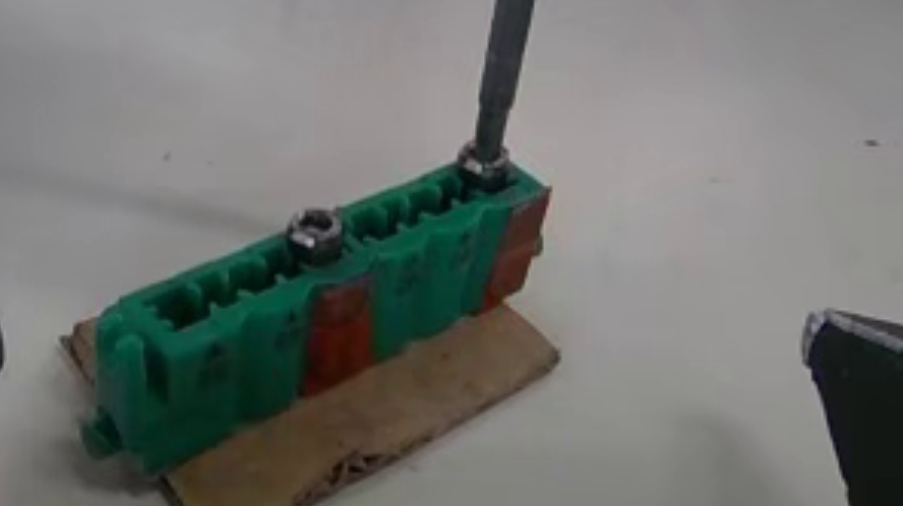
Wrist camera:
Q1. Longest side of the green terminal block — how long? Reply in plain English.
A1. The actual length of the green terminal block is close to 2 inches.

